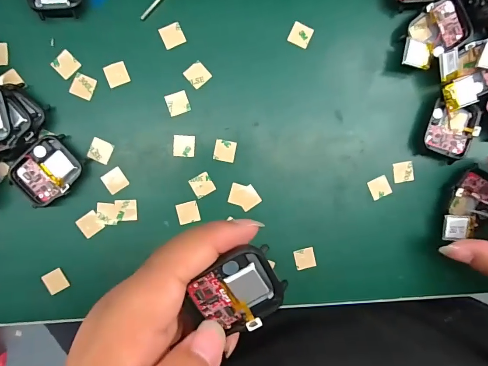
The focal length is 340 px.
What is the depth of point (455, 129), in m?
0.250
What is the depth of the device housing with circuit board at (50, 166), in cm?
23.9
